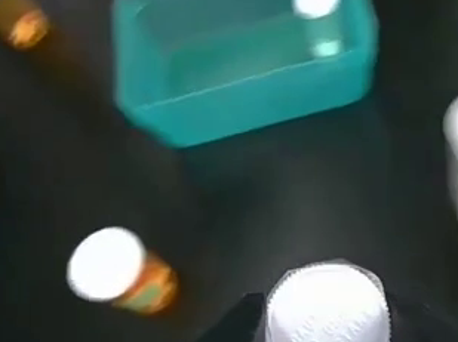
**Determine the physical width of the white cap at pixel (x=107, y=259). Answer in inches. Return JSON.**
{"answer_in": 2.0}

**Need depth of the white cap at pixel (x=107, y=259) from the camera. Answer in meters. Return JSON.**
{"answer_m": 0.300}

